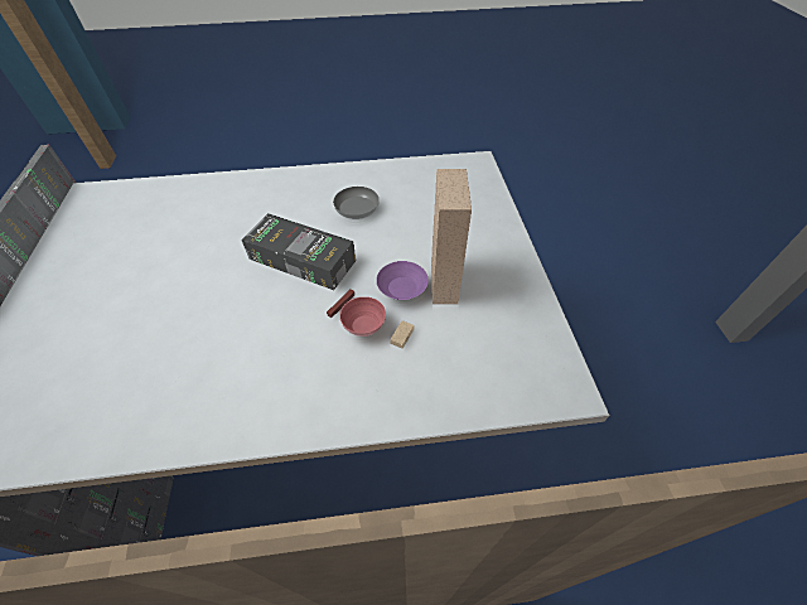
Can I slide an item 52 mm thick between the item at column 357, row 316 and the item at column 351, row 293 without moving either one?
no

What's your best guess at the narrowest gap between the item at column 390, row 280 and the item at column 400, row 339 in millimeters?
42

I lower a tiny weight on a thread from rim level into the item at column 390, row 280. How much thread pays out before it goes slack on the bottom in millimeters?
25

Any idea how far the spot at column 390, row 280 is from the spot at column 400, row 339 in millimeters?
159

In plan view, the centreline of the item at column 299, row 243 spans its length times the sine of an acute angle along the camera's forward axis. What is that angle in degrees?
25

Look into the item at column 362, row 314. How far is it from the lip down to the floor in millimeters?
36

